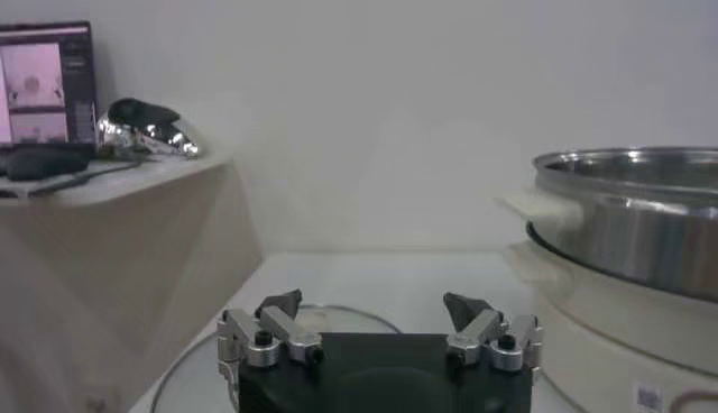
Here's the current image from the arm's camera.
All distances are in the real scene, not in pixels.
The distance separating the spot at (497, 35) and the spot at (653, 228) is roughly four hundred ninety-seven millimetres.
Relative to the camera, the spot at (495, 263) sits at a depth of six hundred sixty-five millimetres.
The range from the camera to the spot at (344, 202) is seven hundred forty-two millimetres.
